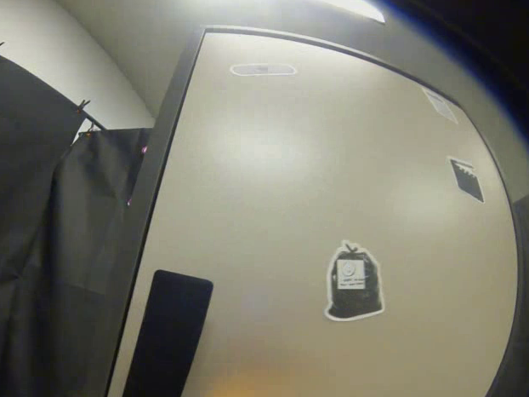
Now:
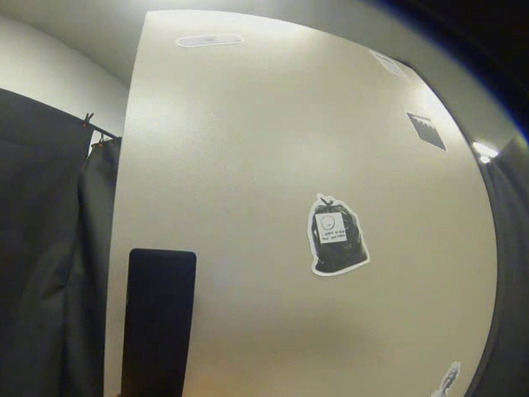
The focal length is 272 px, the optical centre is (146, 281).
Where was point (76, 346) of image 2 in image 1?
[19, 341]
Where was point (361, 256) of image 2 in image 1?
[376, 305]
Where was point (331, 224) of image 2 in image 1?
[351, 271]
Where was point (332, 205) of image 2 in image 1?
[355, 252]
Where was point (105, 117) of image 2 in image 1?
[100, 106]
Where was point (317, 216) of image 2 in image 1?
[339, 262]
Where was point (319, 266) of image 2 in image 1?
[332, 310]
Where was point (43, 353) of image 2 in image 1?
out of view
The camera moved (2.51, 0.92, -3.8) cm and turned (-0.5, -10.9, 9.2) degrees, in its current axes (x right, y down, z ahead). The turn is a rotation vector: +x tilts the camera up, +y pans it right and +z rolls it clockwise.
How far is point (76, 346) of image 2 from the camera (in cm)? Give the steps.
In image 1: (19, 341)
Lens distortion: too large to triangulate
Depth by eye ~ 86.7 cm
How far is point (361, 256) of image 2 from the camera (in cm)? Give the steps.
In image 1: (376, 305)
Lens distortion: too large to triangulate
Depth by eye ~ 12.9 cm
